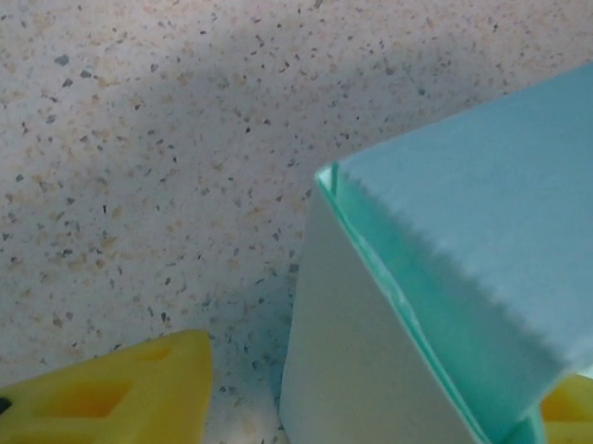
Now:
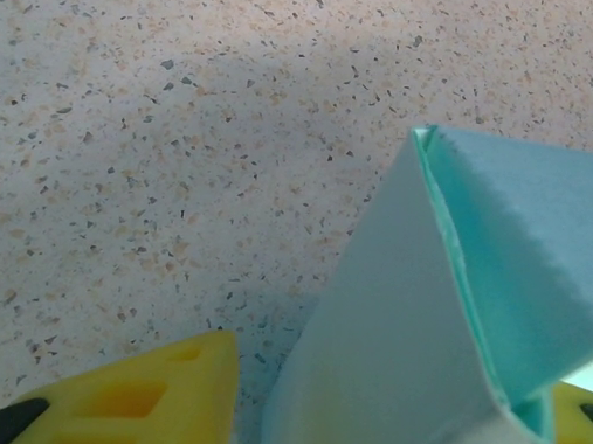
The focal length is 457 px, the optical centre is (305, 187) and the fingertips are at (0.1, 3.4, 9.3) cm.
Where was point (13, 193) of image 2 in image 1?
out of view
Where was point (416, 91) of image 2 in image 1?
[324, 52]
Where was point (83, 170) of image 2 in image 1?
out of view
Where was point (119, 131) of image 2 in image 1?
[21, 136]
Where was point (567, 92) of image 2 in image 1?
[469, 33]
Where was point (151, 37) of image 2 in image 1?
[39, 34]
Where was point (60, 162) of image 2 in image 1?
out of view
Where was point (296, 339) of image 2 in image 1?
[243, 310]
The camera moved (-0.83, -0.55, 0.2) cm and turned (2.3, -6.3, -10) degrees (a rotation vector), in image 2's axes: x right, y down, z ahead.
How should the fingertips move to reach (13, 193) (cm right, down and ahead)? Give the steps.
Same point in image 1: out of view, so can't triangulate
Depth: about 13.1 cm
Right of the camera = (x - centre x) * depth / focal length = (13 - 305) * 13.1 / 457 = -8.4 cm
Down from the camera = (y - centre y) * depth / focal length = (193 - 187) * 13.1 / 457 = 0.2 cm
From the fingertips = (right, down, depth) - fingertips = (-8.4, 0.2, 13.1) - (0.1, 3.4, 9.3) = (-8.5, -3.2, 3.8) cm
Between the fingers? no
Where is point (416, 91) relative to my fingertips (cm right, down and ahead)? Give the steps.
Same point in image 1: (324, 52)
Lens distortion: small
With the camera's turn undone = (324, 52) rotated by (-2.3, 6.3, 10) degrees = (396, 80)
Shift in x = 396 - 416 = -20 px
Pixels from centre = 396 - 305 = 91 px
Depth = (focal length * move right - pixels from centre * move ahead) / shift = (457 * (-0.83) - 91 * 0.2) / (-20) = (-379.31 - 18.2) / (-20) = -397.51 / (-20) = 19.9 cm
Right of the camera = (x - centre x) * depth / focal length = (416 - 305) * 19.9 / 457 = 4.8 cm
Down from the camera = (y - centre y) * depth / focal length = (91 - 187) * 19.9 / 457 = -4.2 cm
From the fingertips = (right, down, depth) - fingertips = (4.8, -4.2, 19.9) - (0.1, 3.4, 9.3) = (4.7, -7.6, 10.6) cm
Between the fingers? no
